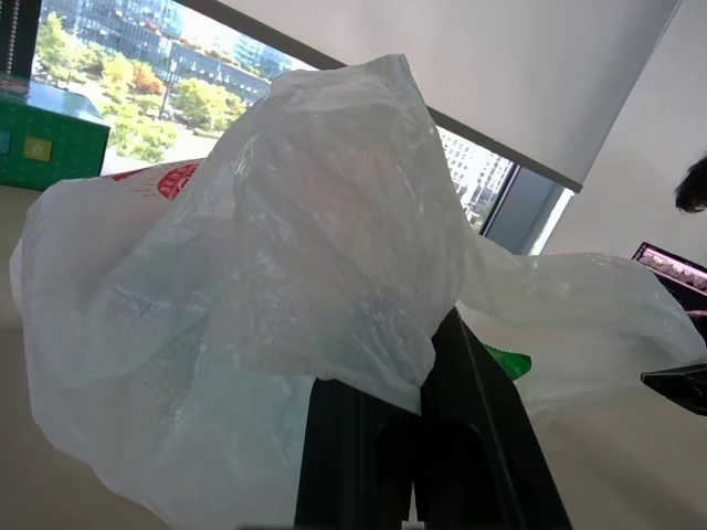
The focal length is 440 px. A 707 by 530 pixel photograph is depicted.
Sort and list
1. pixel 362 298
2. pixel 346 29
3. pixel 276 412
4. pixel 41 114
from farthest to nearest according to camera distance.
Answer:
1. pixel 346 29
2. pixel 41 114
3. pixel 276 412
4. pixel 362 298

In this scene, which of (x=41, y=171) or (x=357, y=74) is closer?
(x=357, y=74)

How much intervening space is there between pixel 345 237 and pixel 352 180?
0.037 feet

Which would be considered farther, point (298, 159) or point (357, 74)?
point (357, 74)

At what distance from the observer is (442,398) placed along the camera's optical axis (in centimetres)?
6.0

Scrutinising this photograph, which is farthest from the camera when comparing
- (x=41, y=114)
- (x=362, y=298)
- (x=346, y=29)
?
(x=346, y=29)

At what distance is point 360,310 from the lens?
0.06 meters

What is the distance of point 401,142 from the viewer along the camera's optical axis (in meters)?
0.08

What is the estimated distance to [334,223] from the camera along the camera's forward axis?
0.07 m

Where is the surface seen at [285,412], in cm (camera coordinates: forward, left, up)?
(8.8, 1.4, -3.0)

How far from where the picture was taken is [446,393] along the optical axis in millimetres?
60

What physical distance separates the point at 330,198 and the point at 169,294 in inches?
2.66

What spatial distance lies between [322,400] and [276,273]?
2.0 cm

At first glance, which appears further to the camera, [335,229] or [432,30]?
[432,30]

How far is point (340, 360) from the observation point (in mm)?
62

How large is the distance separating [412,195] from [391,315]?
0.02 m

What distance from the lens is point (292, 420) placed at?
0.09 m

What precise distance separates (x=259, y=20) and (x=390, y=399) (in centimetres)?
83.5

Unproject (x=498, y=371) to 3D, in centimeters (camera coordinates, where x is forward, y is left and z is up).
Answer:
(6.4, -2.1, -1.6)

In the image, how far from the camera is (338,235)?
2.66 inches

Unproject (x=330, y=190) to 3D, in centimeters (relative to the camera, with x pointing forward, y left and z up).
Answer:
(7.2, 0.4, 1.2)

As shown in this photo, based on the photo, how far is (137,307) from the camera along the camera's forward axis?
0.12 metres
